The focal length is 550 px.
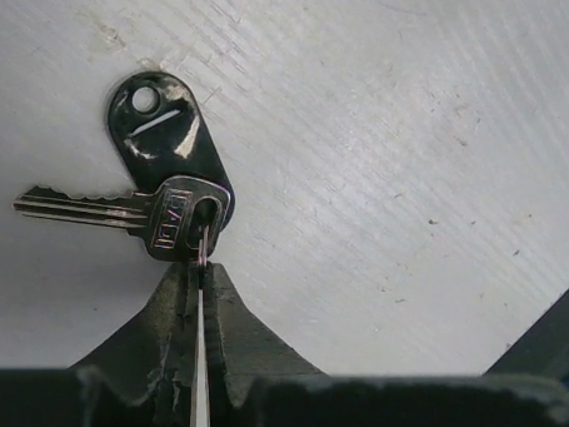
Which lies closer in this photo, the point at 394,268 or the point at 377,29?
the point at 377,29

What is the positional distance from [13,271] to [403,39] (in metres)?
0.12

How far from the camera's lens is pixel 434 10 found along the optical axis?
151 mm

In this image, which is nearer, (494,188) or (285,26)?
(285,26)

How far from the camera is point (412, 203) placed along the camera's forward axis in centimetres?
17.7

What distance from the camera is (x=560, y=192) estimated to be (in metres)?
0.21

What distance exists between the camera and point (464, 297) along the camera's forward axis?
0.21 meters

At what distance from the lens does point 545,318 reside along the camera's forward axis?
23.8 centimetres

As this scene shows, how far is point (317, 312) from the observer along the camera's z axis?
7.05 inches

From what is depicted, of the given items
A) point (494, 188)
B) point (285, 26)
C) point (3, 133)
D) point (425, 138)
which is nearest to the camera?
point (3, 133)

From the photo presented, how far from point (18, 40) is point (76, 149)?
0.089 feet

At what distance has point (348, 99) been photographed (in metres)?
0.15

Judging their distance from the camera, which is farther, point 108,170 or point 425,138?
point 425,138

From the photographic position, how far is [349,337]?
191 mm

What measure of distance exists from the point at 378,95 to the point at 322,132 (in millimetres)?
19

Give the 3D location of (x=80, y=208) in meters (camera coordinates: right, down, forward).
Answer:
(-0.049, -0.001, 0.126)

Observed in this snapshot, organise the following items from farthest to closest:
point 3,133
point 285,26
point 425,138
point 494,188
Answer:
point 494,188 > point 425,138 > point 285,26 > point 3,133

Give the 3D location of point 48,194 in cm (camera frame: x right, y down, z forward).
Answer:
(-5.6, -0.4, 12.2)

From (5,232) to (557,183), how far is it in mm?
181

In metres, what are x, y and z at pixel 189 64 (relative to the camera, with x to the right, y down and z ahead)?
(-0.023, -0.035, 0.126)

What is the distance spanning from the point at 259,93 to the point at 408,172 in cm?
5.8

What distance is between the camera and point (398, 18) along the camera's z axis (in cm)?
14.7
